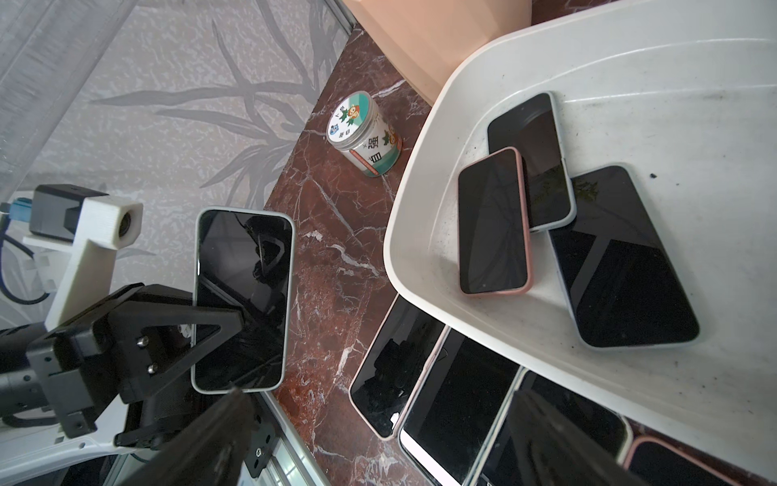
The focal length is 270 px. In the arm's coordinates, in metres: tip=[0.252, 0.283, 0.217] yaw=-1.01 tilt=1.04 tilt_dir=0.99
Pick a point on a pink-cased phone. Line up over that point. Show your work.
Pink-cased phone: pixel (519, 164)
Going straight down, the gripper lands at: (511, 390)
Offset right in the picture ≈ 0.048 m
Offset up in the picture ≈ 0.197 m
Picture right, in the arm's axes = (cos(yaw), sin(yaw)) = (cos(-1.01), sin(-1.01)) = (0.532, -0.847)
Picture up, in the arm's axes = (-sin(yaw), cos(yaw)) = (0.847, 0.532)
Move = offset right × picture right + offset up × picture up = 0.048 × (0.532, -0.847) + 0.197 × (0.847, 0.532) = (0.192, 0.064) m
New position = tip + move = (0.252, 0.283) + (0.192, 0.064) = (0.444, 0.347) m
Distance to move = √(0.192² + 0.064²) = 0.202 m
Lined up already (within 0.02 m)? 0.202 ≥ 0.02, so no
